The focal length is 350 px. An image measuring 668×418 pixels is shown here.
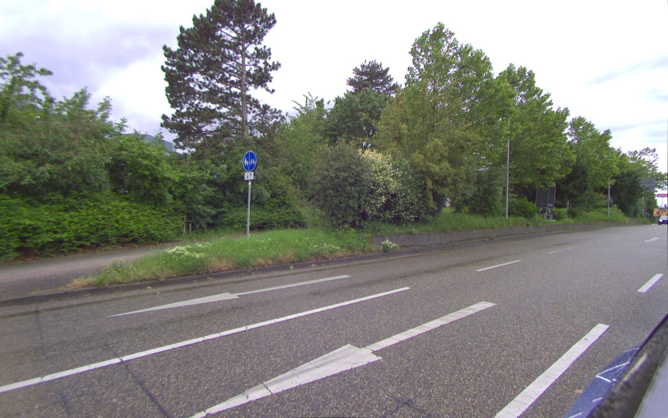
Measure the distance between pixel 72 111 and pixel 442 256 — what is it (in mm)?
14707

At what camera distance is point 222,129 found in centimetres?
2148

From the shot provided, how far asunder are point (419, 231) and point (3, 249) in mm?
13205

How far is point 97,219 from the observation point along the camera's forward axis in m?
11.2

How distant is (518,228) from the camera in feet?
68.5

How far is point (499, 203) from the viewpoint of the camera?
19.9m

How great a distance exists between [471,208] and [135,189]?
56.8ft

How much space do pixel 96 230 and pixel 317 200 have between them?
7511 millimetres

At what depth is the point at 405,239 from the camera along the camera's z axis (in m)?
13.3

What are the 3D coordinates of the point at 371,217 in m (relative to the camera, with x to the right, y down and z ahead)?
(1.68, 0.48, 13.77)

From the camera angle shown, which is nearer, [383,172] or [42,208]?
[42,208]

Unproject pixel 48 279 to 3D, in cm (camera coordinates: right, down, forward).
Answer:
(-545, 140, 671)

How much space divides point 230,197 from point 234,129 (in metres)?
4.36

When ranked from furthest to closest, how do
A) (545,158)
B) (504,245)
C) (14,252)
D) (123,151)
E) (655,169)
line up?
(655,169), (545,158), (504,245), (123,151), (14,252)

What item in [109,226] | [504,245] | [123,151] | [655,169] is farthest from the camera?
[655,169]

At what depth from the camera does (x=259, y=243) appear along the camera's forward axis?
9.39m

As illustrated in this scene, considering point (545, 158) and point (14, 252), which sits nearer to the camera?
point (14, 252)

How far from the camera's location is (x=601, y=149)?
36.6 meters

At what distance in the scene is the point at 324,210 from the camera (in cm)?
1239

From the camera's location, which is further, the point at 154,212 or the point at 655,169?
the point at 655,169

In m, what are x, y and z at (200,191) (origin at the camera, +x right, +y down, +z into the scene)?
(-6.37, -0.63, 17.14)

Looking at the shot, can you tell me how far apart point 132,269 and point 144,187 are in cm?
711

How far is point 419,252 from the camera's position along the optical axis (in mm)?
12452
